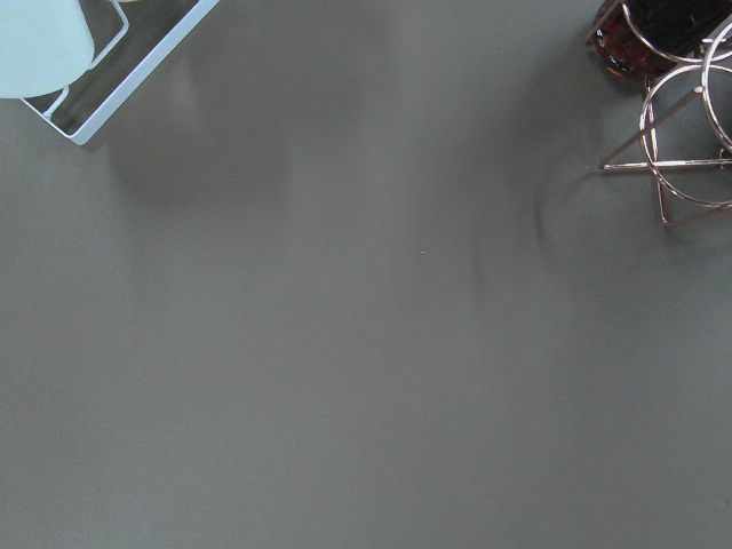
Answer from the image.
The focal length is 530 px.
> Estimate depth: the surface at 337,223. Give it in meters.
0.37 meters
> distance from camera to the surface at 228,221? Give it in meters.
0.37 meters
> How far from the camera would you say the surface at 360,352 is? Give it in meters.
0.36 meters
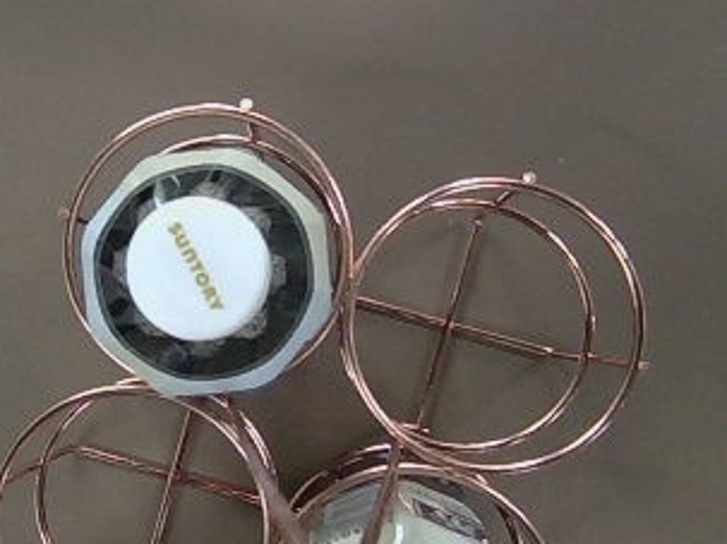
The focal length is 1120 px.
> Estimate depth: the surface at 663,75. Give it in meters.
0.46 meters
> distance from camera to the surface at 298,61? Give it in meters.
0.45 meters
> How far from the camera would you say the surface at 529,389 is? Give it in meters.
0.45 meters
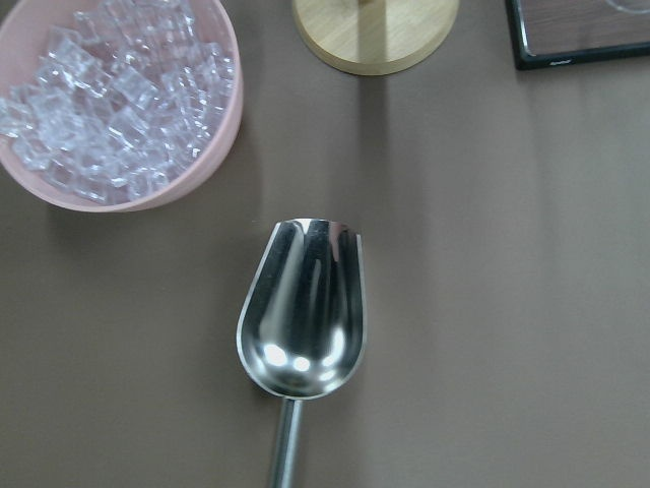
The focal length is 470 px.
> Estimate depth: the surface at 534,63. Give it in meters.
0.41 meters
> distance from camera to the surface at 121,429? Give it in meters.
0.40 meters
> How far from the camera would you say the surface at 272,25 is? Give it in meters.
0.44 meters
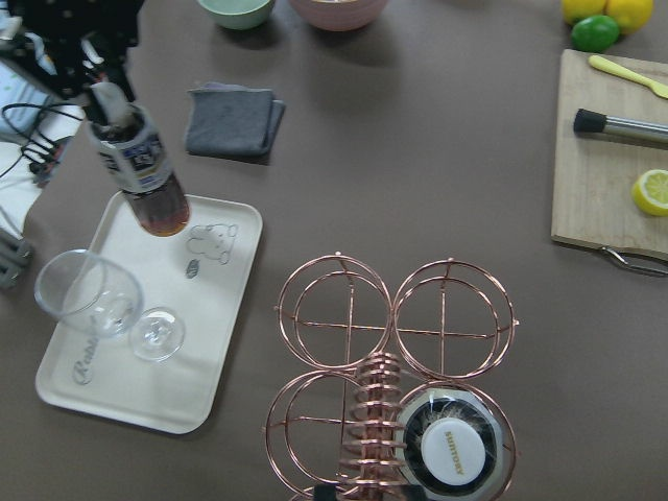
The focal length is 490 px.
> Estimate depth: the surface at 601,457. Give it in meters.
0.53 meters
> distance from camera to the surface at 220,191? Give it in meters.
0.69 meters
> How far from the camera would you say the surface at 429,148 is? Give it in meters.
0.70 meters
